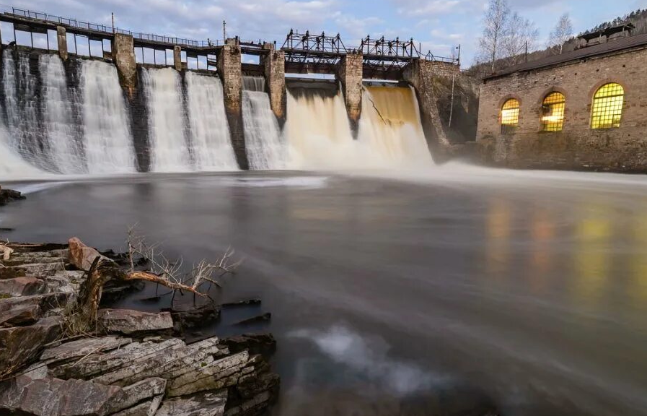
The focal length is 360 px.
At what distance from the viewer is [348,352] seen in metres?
3.16

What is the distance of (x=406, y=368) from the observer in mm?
2936

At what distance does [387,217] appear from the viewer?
893cm

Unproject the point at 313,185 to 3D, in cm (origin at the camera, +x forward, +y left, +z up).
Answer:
(1495, 47, 96)

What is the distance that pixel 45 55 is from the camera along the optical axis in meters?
17.1

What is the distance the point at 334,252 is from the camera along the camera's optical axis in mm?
5951

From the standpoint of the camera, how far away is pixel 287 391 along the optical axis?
263 centimetres

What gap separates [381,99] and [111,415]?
27644mm

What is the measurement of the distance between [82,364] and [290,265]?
3.24 m

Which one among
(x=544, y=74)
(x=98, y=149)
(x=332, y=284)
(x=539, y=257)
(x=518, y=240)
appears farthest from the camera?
(x=544, y=74)

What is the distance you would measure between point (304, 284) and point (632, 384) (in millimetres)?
3112

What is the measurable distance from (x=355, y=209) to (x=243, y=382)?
7.65 m

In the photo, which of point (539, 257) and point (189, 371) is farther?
point (539, 257)

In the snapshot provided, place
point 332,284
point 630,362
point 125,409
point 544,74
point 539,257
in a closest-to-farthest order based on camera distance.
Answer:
point 125,409
point 630,362
point 332,284
point 539,257
point 544,74

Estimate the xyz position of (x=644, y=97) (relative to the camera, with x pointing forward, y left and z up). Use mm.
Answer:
(17650, -14934, 5171)

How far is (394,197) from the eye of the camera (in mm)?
11999

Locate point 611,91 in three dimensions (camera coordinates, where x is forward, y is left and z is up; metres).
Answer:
(18.95, -14.46, 5.91)

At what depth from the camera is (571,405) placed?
260cm

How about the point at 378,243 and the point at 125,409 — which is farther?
the point at 378,243

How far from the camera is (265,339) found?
3181 mm

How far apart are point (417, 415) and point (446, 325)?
140cm

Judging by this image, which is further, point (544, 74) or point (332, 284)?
point (544, 74)

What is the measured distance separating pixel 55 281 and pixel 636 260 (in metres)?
7.58
